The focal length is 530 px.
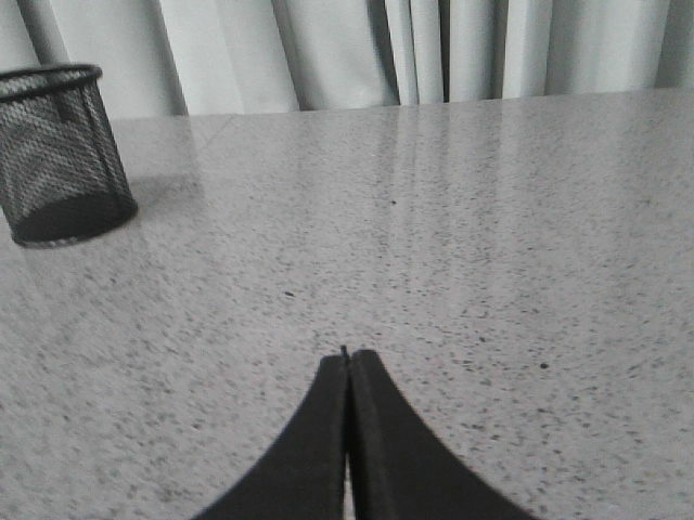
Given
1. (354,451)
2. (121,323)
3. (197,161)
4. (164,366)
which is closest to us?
(354,451)

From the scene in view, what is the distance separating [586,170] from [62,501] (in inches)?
14.26

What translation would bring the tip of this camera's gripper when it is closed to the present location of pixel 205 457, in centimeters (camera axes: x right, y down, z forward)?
(-5.3, 4.3, 7.4)

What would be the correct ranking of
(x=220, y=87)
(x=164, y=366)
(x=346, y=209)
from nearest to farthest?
(x=164, y=366), (x=346, y=209), (x=220, y=87)

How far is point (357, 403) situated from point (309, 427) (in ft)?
0.04

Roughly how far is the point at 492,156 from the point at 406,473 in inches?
15.14

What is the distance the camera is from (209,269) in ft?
1.00

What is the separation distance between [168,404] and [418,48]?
46.6 centimetres

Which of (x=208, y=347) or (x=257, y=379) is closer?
(x=257, y=379)

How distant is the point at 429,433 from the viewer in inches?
3.17

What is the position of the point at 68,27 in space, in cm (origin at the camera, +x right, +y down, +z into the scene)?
(-29.8, -23.4, 56.6)

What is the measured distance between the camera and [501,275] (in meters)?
0.28

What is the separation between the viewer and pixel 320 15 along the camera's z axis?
1.892 feet

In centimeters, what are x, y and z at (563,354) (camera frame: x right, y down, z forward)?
(8.8, 4.4, 22.1)

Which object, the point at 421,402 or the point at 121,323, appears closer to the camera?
the point at 421,402

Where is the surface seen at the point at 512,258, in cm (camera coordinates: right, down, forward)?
(8.7, 0.5, 28.8)

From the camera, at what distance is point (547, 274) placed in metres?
0.27

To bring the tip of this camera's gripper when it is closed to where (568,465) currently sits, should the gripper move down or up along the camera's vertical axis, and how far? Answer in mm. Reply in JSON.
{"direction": "down", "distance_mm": 39}

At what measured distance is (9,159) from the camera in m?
0.32

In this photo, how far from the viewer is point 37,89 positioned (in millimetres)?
301

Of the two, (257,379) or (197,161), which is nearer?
(257,379)

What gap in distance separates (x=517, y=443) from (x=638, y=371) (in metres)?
0.06

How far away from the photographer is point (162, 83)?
60.7 centimetres

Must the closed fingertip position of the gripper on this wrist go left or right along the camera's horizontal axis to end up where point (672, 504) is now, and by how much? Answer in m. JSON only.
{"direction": "right", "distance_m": 0.096}

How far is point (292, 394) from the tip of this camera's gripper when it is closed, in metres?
0.10

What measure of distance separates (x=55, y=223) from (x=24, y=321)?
3.37 inches

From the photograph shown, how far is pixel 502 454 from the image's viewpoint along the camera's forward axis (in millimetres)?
181
